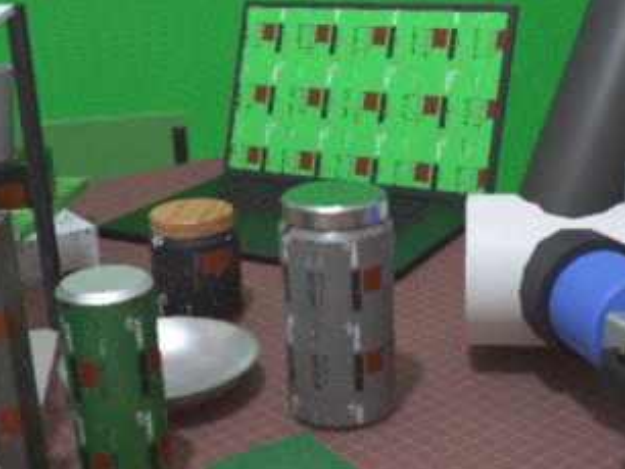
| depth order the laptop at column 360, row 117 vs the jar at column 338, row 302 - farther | The laptop. |
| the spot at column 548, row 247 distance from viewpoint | 67 centimetres. |
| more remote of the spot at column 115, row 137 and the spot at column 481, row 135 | The spot at column 115, row 137. |
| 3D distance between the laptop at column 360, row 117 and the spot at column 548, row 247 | 53 centimetres. |
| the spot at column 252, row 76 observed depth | 124 centimetres. |
